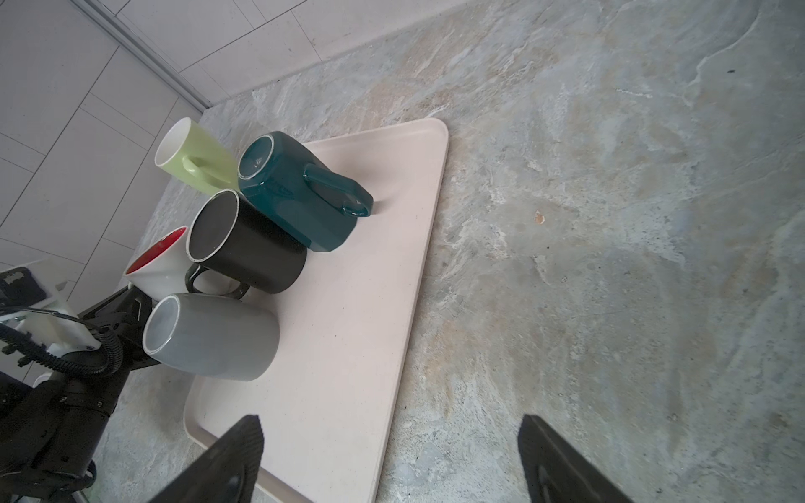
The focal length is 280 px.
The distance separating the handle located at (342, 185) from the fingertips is 226 mm.
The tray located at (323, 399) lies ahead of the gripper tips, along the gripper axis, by 132 mm.
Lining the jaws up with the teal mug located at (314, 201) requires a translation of 79 mm to the left and 14 mm up.
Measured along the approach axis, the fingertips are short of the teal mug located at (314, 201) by 223 mm.
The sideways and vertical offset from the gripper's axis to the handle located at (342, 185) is 49 mm to the left and 30 mm up.
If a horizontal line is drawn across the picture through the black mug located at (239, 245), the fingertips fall below it.
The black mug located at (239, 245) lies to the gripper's left.
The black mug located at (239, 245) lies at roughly 287 mm from the camera.
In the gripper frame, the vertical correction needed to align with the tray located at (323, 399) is 145 mm down.
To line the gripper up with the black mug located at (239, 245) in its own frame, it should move 155 mm to the left and 22 mm down.
